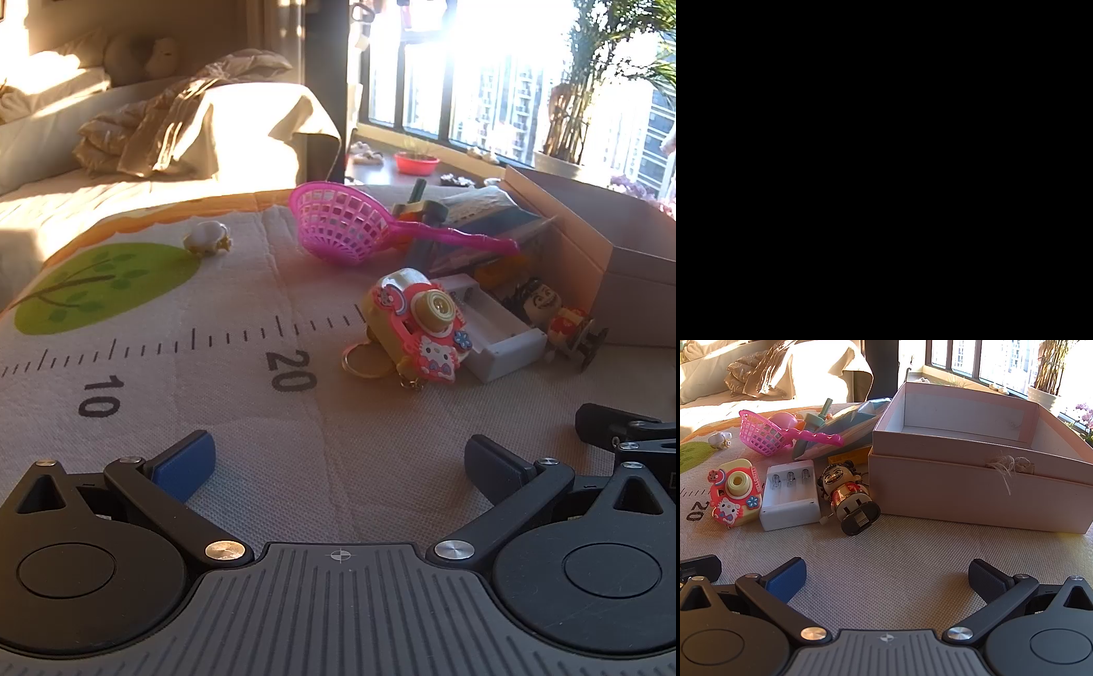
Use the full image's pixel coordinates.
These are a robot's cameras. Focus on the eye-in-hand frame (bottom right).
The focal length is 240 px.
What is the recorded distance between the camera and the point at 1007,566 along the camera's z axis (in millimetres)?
154

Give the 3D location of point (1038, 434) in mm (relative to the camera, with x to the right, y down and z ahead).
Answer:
(211, -101, 287)

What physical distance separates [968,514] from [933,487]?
36 mm

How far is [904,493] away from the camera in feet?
0.59

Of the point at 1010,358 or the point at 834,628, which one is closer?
the point at 834,628

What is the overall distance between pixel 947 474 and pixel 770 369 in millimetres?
893

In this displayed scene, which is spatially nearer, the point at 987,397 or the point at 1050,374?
the point at 987,397

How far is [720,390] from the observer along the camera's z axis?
110.2 cm

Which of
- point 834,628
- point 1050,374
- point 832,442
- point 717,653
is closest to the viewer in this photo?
point 717,653

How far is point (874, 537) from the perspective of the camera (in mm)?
178

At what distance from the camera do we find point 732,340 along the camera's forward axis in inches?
39.56

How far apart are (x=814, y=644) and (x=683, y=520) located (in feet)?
0.74

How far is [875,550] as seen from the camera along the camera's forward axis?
6.62 inches

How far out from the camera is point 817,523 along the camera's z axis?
18.9 centimetres

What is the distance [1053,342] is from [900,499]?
6.478ft

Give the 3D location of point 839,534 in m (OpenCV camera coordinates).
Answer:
(-0.034, 0.019, 0.180)

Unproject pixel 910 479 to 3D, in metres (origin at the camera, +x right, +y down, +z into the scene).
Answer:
(0.017, -0.020, 0.171)

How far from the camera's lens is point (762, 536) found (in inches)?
6.92

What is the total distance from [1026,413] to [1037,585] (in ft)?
0.99

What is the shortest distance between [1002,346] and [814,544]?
3.06 metres

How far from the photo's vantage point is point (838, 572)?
0.502ft

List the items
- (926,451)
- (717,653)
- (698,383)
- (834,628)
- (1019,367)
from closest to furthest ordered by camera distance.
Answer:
(717,653) < (834,628) < (926,451) < (698,383) < (1019,367)

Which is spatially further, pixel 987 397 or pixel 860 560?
pixel 987 397
